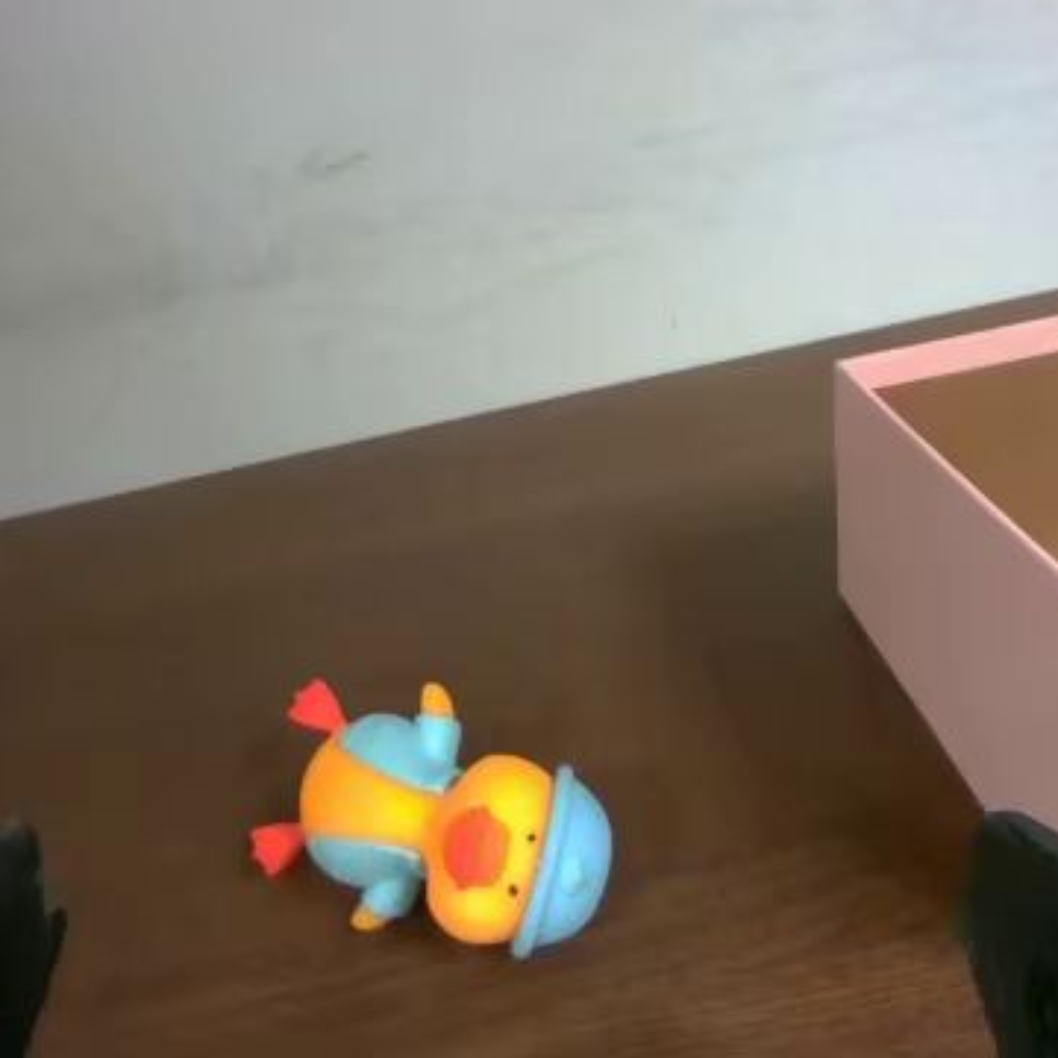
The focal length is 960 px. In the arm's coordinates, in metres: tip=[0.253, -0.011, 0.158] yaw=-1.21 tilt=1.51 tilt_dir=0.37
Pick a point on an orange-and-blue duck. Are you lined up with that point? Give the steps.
Orange-and-blue duck: pixel (486, 836)
Spot straight below the gripper: below the image
Error right in the image ≈ -0.032 m
Error up in the image ≈ 0.124 m
Image right, in the arm's axes = (cos(yaw), sin(yaw)) = (cos(-1.21), sin(-1.21)) = (0.353, -0.936)
Image up, in the arm's axes = (-sin(yaw), cos(yaw)) = (0.936, 0.353)
Move = error right × image right + error up × image up = -0.032 × (0.353, -0.936) + 0.124 × (0.936, 0.353) = (0.105, 0.074) m
New position = tip + move = (0.253, -0.011) + (0.105, 0.074) = (0.358, 0.063) m
Length of the move = √(0.105² + 0.074²) = 0.128 m
Lined up (within 0.02 m)? 0.128 ≥ 0.02, so no
